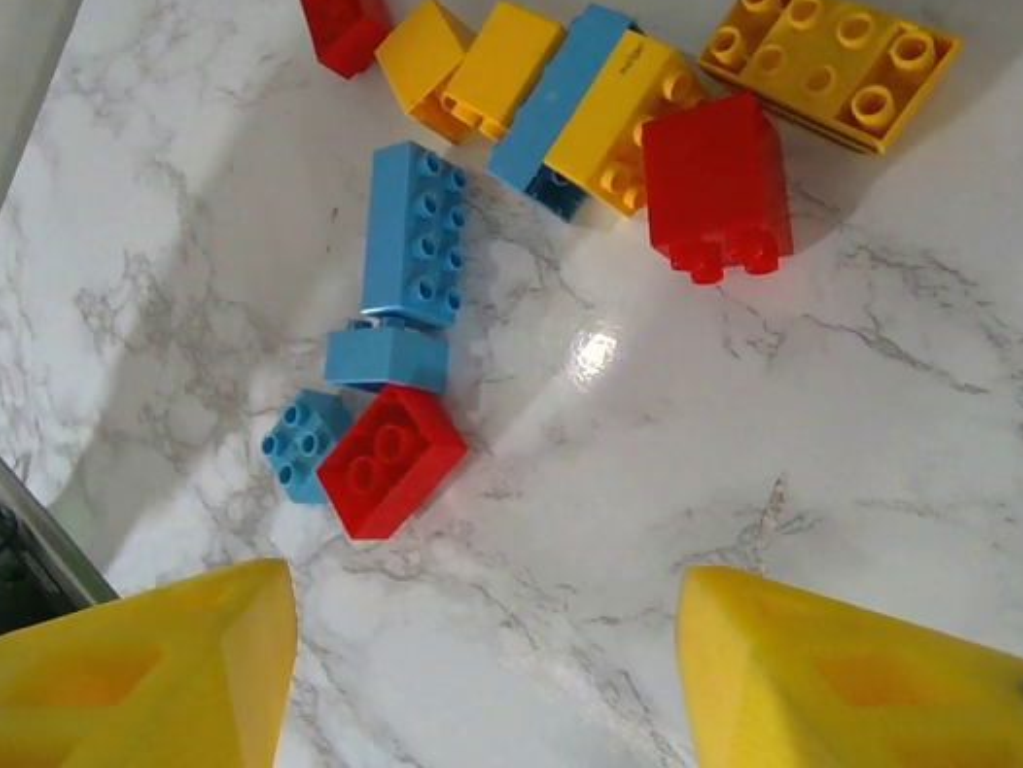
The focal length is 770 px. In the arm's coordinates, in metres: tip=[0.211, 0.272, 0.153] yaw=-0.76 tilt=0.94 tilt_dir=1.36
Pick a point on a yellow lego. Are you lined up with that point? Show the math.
Yellow lego: pixel (493, 82)
Spot straight below the gripper: (796, 584)
Offset right in the picture ~ -0.072 m
Offset up in the picture ~ 0.161 m
Picture right, in the arm's axes = (cos(yaw), sin(yaw)) = (cos(-0.76), sin(-0.76)) = (0.725, -0.689)
Picture up, in the arm's axes = (-sin(yaw), cos(yaw)) = (0.689, 0.725)
Move = offset right * picture right + offset up * picture up = -0.072 * (0.725, -0.689) + 0.161 * (0.689, 0.725) = (0.059, 0.166) m
New position = tip + move = (0.211, 0.272) + (0.059, 0.166) = (0.270, 0.438) m
Distance to move = sqrt(0.059**2 + 0.166**2) = 0.176 m
Lined up (within 0.02 m)? 0.176 >= 0.02, so no
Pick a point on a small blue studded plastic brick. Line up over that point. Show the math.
Small blue studded plastic brick: pixel (312, 426)
Spot straight below the gripper: (796, 584)
Offset right in the picture ~ -0.166 m
Offset up in the picture ~ 0.054 m
Picture right, in the arm's axes = (cos(yaw), sin(yaw)) = (cos(-0.76), sin(-0.76)) = (0.725, -0.689)
Picture up, in the arm's axes = (-sin(yaw), cos(yaw)) = (0.689, 0.725)
Move = offset right * picture right + offset up * picture up = -0.166 * (0.725, -0.689) + 0.054 * (0.689, 0.725) = (-0.083, 0.154) m
New position = tip + move = (0.211, 0.272) + (-0.083, 0.154) = (0.128, 0.426) m
Distance to move = sqrt((-0.083)**2 + 0.154**2) = 0.175 m
Lined up already (within 0.02 m)? 0.175 >= 0.02, so no
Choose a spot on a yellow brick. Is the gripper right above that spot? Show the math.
Yellow brick: pixel (846, 69)
Spot straight below the gripper: (796, 584)
Offset right in the picture ~ 0.034 m
Offset up in the picture ~ 0.131 m
Picture right, in the arm's axes = (cos(yaw), sin(yaw)) = (cos(-0.76), sin(-0.76)) = (0.725, -0.689)
Picture up, in the arm's axes = (-sin(yaw), cos(yaw)) = (0.689, 0.725)
Move = offset right * picture right + offset up * picture up = 0.034 * (0.725, -0.689) + 0.131 * (0.689, 0.725) = (0.115, 0.072) m
New position = tip + move = (0.211, 0.272) + (0.115, 0.072) = (0.326, 0.344) m
Distance to move = sqrt(0.115**2 + 0.072**2) = 0.136 m
Lined up (within 0.02 m)? 0.136 >= 0.02, so no
